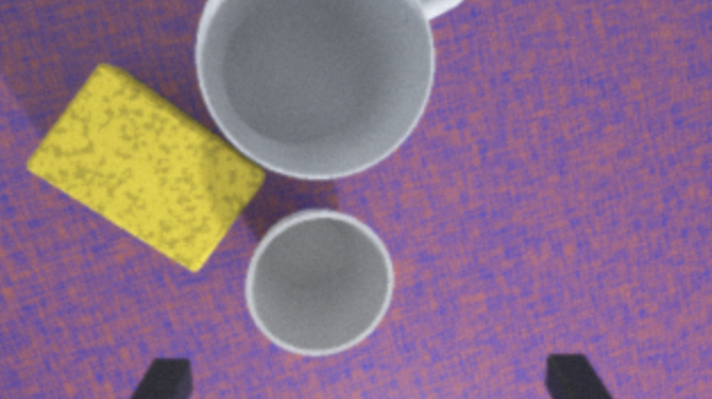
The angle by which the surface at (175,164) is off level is 0°.
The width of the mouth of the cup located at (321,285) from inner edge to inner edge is 6.2 cm.
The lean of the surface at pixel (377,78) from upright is 2°.
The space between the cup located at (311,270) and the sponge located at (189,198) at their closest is 1.6 cm.
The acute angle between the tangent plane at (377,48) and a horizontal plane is 88°.
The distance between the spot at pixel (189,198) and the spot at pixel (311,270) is 8.2 cm.
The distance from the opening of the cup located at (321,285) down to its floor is 5.1 cm.
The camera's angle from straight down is 16°.
